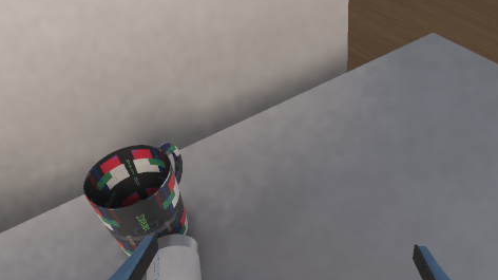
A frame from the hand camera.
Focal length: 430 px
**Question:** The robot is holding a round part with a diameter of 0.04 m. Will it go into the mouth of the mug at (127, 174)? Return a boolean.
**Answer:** true

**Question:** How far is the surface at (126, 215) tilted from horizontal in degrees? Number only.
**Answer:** 89

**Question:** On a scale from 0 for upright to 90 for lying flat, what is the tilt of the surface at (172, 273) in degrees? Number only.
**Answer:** 80

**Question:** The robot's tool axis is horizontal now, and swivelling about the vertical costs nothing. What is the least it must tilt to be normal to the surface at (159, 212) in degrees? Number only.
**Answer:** 2

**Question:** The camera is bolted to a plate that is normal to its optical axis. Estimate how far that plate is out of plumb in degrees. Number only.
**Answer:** 42

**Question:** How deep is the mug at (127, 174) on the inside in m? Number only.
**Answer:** 0.10

